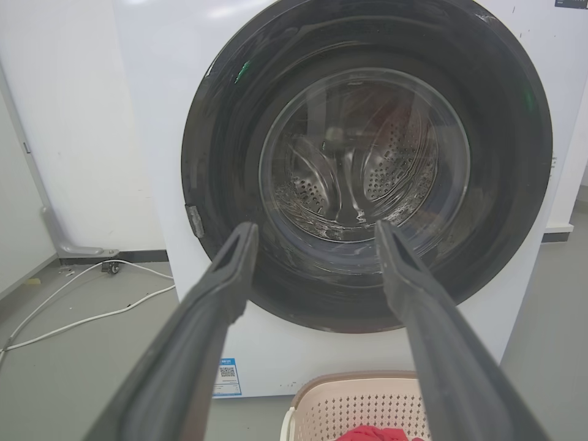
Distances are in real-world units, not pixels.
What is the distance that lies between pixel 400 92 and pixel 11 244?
3.950 feet

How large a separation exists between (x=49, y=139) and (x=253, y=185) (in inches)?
38.19

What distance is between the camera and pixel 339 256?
510mm

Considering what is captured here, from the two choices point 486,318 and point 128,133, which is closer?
point 486,318

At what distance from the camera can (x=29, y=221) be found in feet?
3.46

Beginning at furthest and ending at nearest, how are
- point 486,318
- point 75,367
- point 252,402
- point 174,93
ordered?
point 75,367 > point 252,402 > point 486,318 > point 174,93

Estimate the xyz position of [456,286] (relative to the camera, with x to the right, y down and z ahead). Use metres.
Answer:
(0.250, 0.104, 0.449)

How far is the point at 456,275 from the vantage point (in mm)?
445

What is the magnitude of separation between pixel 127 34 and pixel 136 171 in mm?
787

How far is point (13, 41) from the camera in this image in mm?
895

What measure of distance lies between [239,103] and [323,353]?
1.499 ft

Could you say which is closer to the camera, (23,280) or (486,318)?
(486,318)

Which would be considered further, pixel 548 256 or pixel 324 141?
pixel 548 256

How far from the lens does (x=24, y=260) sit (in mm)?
1029

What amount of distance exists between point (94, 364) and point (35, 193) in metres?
0.66

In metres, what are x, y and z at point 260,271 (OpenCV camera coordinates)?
(-0.049, 0.075, 0.452)

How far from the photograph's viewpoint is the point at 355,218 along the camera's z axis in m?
0.51

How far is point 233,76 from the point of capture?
1.135 feet

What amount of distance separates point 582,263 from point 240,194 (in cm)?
124.0

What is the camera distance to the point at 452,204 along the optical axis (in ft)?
1.45

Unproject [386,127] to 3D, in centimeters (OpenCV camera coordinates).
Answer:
(13.3, -13.4, 42.4)

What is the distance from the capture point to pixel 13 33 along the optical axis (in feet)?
2.91

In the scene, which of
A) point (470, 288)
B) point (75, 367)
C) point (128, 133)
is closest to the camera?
point (470, 288)
